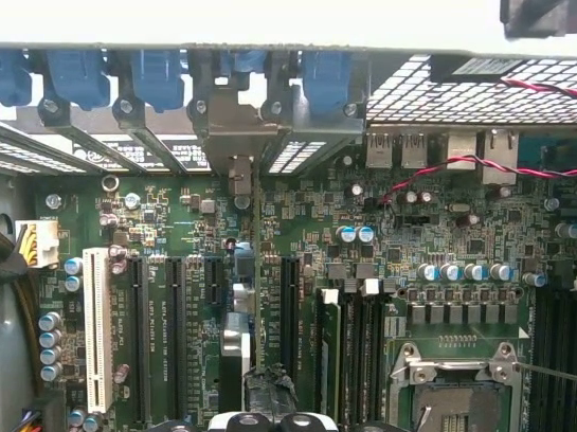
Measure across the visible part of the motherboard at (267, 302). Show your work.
Real span ≈ 27.4 cm
Opposite edges: (41, 296), (533, 311)
Span in pixels = √((533 - 41)² + (311 - 296)²) = 492 px
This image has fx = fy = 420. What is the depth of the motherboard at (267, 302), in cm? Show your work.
Depth = focal length × real span / span in pixels = 420 × 27.4 / 492 = 23.4 cm
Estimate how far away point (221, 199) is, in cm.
22.4
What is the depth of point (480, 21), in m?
0.074
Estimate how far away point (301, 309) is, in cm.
22.9
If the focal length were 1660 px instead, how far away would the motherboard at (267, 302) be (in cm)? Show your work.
Depth = focal length × real span / span in pixels = 1660 × 27.4 / 492 = 92.4 cm
